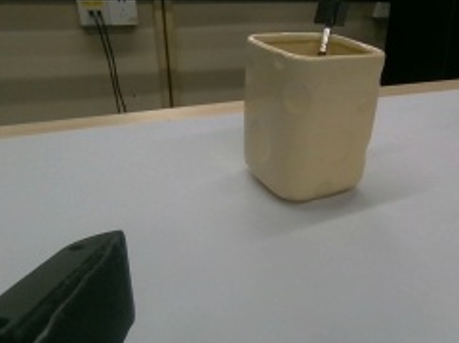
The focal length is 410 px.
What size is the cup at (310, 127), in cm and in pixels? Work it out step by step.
Physical span: about 13.7 cm
Edges: (305, 199), (317, 32)
Apparent span = sqrt((317 - 305)^2 + (199 - 32)^2) = 167 px
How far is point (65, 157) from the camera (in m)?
0.361
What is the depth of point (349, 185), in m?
0.331
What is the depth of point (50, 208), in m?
0.296
